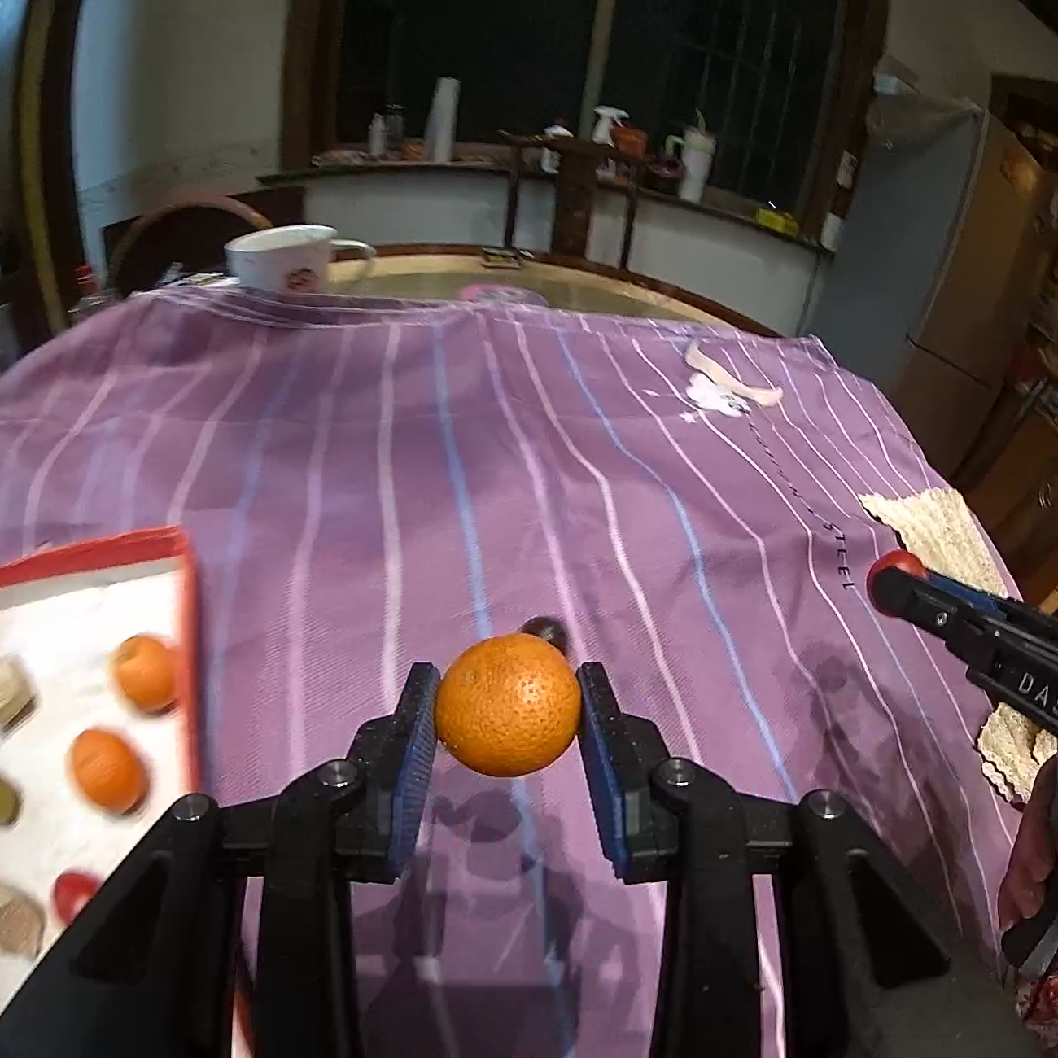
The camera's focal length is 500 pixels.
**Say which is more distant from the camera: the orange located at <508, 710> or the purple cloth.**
the purple cloth

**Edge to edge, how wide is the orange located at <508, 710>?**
about 3.4 cm

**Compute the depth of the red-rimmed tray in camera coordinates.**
about 20.3 cm

